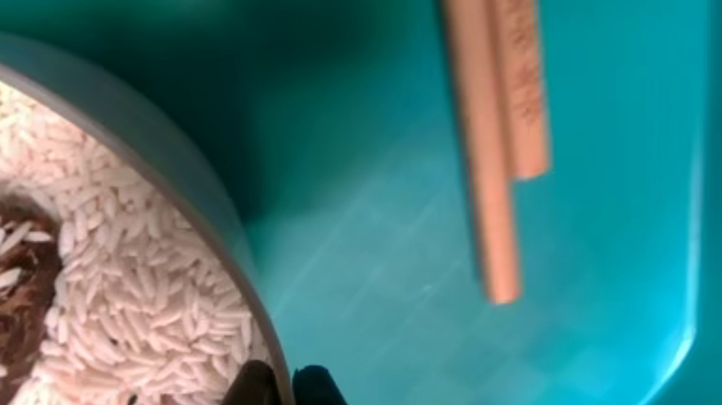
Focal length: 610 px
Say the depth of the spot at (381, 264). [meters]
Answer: It's about 0.125 meters away.
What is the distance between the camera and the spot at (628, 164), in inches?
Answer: Its depth is about 4.7 inches.
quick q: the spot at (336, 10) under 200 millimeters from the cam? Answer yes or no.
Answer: yes
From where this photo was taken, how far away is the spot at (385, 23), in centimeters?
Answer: Its depth is about 10.4 centimeters.
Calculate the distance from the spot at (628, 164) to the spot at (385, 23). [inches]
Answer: Close to 2.1 inches.
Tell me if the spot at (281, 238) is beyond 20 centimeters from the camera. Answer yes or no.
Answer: no
